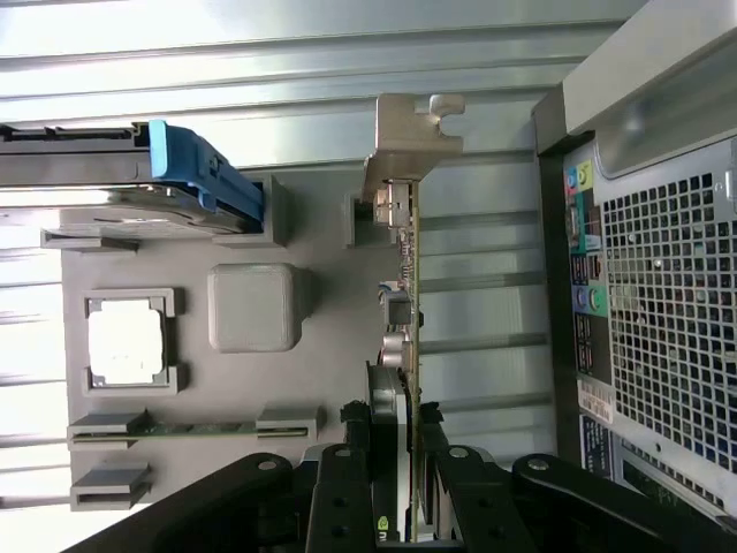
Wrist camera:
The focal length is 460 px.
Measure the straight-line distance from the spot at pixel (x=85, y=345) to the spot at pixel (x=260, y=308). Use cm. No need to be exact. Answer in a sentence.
In the real scene, the spot at pixel (x=85, y=345) and the spot at pixel (x=260, y=308) are separated by 20 centimetres, point to point.
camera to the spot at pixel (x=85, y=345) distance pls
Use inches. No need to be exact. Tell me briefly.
The depth of the spot at pixel (x=85, y=345) is 11 inches.
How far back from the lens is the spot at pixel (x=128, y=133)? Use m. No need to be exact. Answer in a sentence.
Seen from the camera, the spot at pixel (x=128, y=133) lies at a depth of 0.13 metres.
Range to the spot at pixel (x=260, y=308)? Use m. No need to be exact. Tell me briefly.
The depth of the spot at pixel (x=260, y=308) is 0.14 metres.
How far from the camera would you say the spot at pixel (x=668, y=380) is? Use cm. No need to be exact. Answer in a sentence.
The spot at pixel (x=668, y=380) lies at roughly 19 centimetres from the camera.
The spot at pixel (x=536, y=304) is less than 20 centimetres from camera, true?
no
